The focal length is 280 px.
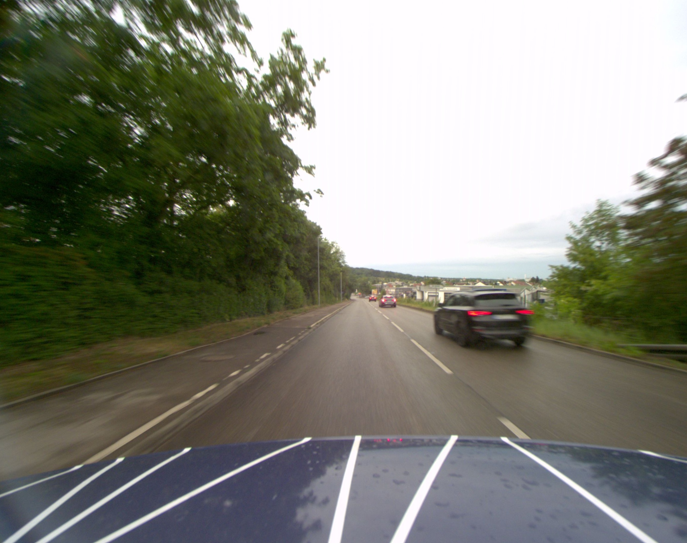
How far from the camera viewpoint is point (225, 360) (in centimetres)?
730

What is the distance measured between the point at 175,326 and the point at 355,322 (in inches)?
365

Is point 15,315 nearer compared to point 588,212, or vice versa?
point 15,315

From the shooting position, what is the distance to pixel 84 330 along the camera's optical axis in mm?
6927

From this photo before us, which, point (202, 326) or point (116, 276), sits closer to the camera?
point (116, 276)

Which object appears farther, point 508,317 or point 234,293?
point 234,293

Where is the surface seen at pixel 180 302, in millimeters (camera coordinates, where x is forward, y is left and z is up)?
(10462, 5823, -1164)

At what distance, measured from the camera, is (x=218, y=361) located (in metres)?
7.27

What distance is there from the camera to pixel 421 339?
380 inches

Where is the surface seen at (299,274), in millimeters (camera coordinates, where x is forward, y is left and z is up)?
(33551, 5073, -513)

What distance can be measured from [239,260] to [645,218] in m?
21.6

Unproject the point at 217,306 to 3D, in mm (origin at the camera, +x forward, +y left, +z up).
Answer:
(12927, 5611, -1621)

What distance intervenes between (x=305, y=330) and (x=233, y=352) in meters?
4.95

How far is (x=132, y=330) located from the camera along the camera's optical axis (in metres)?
8.26

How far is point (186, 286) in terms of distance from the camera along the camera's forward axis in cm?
1150

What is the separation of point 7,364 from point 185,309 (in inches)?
209

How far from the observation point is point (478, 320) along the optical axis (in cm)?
661

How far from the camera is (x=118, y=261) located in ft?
32.7

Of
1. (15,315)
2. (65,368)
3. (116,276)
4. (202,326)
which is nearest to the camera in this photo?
(15,315)

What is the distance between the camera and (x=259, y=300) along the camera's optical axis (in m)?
18.3

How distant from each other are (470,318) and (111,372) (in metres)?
7.97

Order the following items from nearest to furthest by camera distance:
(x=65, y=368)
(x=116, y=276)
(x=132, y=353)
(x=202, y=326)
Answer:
(x=65, y=368) → (x=132, y=353) → (x=116, y=276) → (x=202, y=326)

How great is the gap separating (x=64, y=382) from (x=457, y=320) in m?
8.59
